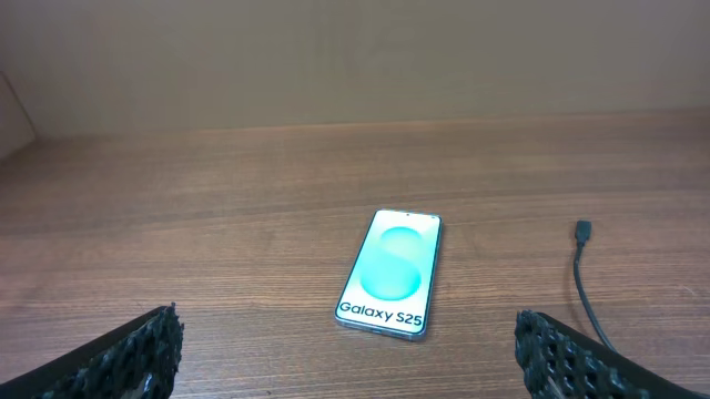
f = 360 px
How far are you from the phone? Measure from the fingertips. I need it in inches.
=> 7.9 in
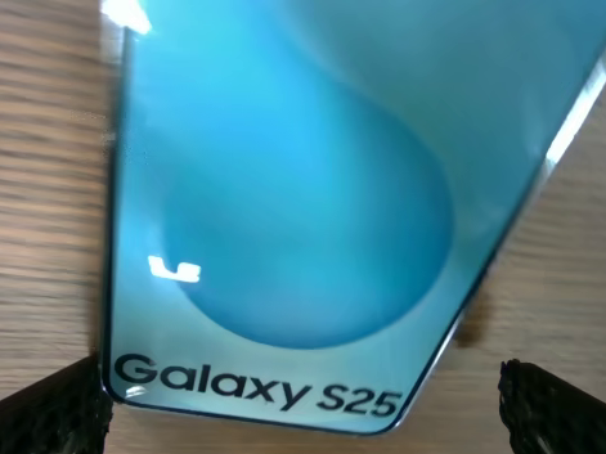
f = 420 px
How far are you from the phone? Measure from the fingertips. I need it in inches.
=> 2.3 in
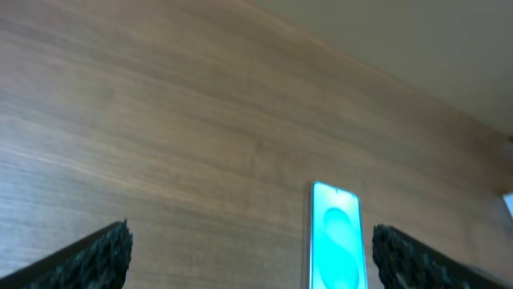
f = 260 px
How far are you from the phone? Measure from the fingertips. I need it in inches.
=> 8.7 in
